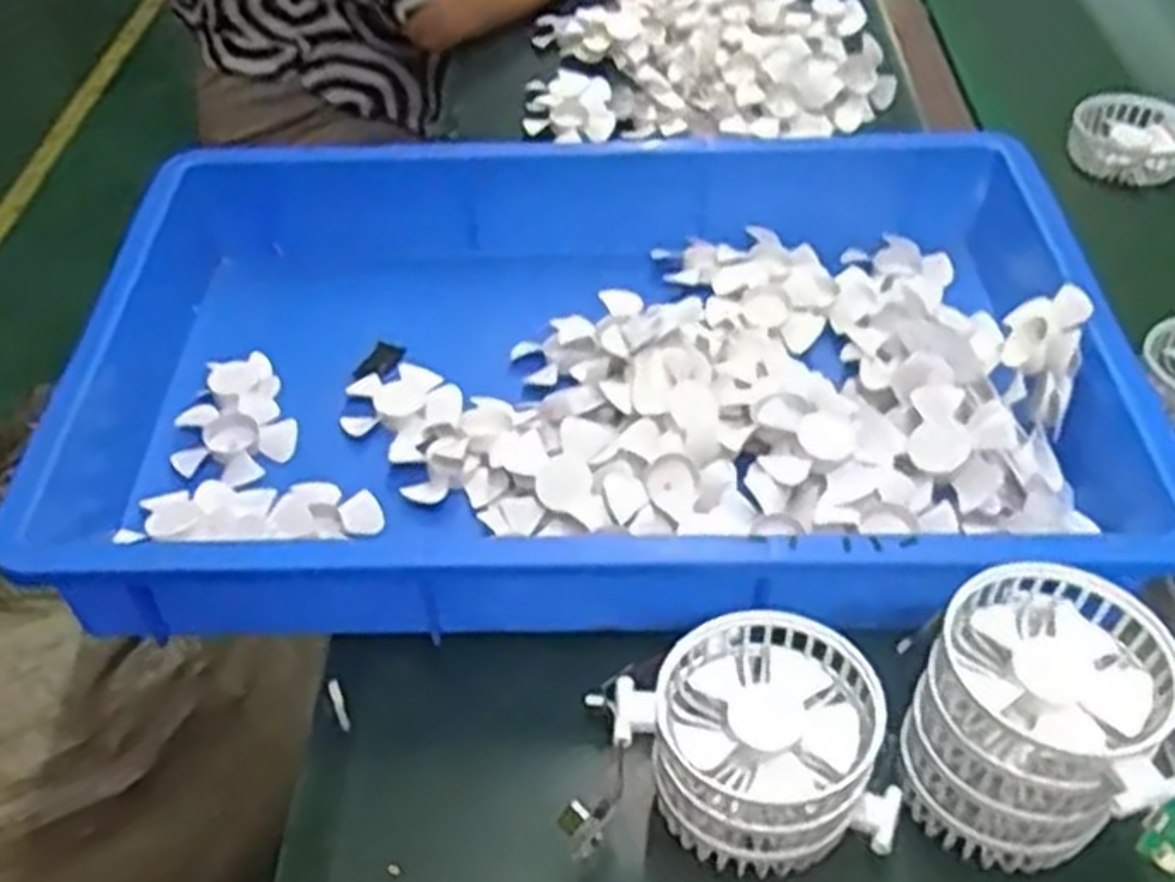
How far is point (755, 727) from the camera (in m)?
0.440
